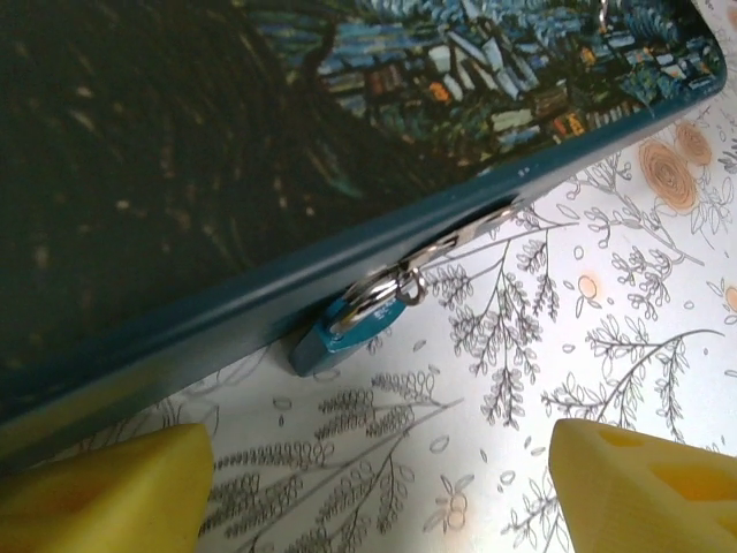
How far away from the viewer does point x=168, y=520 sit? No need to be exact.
Approximately 0.08 meters.

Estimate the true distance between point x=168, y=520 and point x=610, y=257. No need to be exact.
Approximately 0.17 meters.

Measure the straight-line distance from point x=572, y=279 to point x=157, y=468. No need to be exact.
Approximately 0.15 meters.

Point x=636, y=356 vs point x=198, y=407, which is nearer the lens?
Point x=198, y=407.

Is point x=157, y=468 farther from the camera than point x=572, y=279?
No.

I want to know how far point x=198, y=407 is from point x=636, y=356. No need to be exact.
Approximately 0.15 meters.

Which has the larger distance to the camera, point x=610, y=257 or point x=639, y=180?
Point x=639, y=180.

